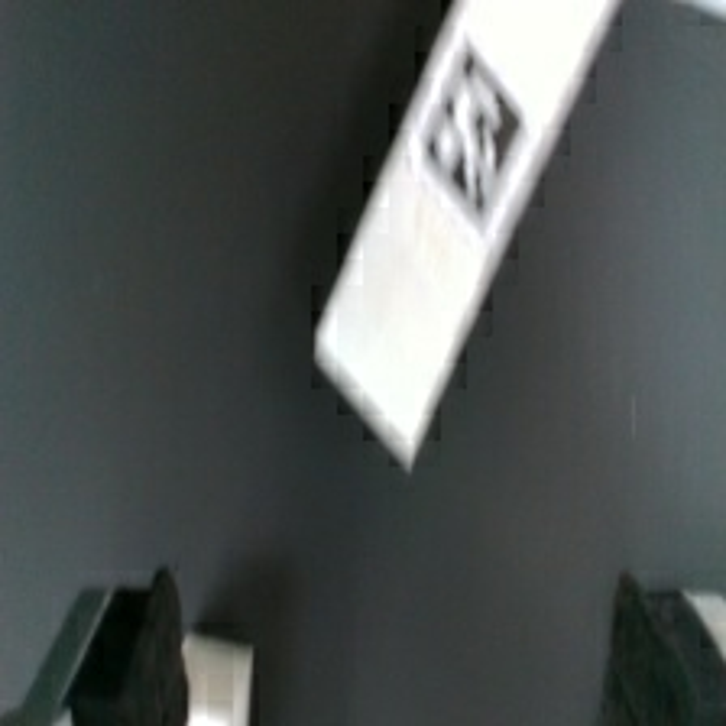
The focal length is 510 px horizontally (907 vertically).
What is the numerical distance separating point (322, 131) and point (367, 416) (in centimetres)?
5.3

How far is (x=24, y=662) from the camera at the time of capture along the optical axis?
162 mm

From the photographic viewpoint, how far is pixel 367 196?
0.16 meters

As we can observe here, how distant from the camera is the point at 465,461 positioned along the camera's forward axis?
16.4cm

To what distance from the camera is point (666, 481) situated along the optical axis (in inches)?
6.49

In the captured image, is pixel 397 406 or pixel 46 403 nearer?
pixel 397 406

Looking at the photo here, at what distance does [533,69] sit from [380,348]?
56mm

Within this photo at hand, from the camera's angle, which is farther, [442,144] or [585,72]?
[585,72]

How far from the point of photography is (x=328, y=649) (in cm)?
16.4

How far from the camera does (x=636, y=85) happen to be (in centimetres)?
16.3

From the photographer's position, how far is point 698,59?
163 mm

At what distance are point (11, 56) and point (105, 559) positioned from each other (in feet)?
0.30

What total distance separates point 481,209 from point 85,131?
0.399 ft

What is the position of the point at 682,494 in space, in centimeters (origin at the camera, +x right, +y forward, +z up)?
(10.1, 16.5, -2.5)

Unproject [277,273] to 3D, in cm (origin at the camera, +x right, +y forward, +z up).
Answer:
(-2.9, 16.2, 1.5)

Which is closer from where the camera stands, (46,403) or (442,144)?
(442,144)

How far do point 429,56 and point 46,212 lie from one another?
123 millimetres

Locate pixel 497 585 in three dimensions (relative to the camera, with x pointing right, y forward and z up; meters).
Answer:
(0.041, 0.164, -0.041)

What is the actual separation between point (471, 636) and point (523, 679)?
0.02 meters

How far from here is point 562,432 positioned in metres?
0.16

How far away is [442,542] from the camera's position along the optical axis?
16.4 centimetres
